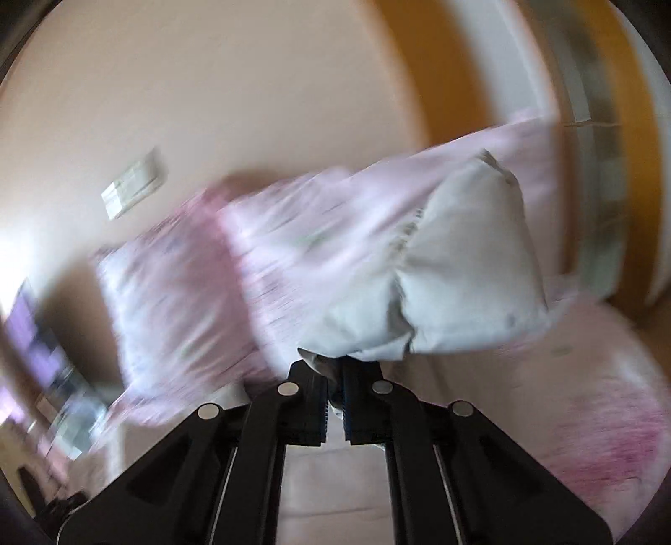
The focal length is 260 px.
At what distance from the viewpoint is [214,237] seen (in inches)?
18.09

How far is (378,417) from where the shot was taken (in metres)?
0.066

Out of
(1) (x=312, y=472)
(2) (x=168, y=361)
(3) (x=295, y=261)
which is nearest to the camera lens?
(1) (x=312, y=472)

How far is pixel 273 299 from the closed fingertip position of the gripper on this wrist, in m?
0.326

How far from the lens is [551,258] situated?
1.109 feet

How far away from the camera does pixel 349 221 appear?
35.2cm

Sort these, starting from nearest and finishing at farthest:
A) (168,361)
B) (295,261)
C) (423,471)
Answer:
(423,471)
(295,261)
(168,361)

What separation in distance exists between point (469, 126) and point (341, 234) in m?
0.341

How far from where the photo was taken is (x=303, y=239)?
0.375 m

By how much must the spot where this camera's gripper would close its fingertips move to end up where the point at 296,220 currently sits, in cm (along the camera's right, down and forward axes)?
(-5.6, -11.0, 23.5)

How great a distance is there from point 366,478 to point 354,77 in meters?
0.622

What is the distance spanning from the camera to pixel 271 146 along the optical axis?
1.458ft

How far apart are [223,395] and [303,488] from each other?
0.253 metres

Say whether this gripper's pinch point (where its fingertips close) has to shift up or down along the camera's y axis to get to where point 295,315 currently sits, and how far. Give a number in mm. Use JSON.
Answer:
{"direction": "down", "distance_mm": 34}

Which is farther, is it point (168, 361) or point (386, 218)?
point (168, 361)

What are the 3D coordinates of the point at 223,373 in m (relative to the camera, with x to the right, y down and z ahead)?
(-0.223, 0.204, 0.459)

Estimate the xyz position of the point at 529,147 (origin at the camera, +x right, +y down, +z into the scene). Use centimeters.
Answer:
(31.0, -19.8, 28.6)

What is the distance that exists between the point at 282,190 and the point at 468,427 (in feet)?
1.270

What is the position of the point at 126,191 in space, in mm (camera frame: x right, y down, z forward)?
(-530, -205, 474)

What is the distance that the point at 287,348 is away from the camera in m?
0.449

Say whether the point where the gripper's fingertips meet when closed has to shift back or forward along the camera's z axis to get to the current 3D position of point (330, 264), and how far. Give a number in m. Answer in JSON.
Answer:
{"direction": "forward", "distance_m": 0.254}

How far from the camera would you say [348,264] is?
0.371 m

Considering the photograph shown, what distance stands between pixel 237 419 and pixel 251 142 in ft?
1.637

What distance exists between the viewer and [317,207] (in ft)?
1.159

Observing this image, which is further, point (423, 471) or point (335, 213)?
point (335, 213)

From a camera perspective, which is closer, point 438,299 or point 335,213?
point 438,299

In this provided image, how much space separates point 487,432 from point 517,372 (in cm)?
36.0
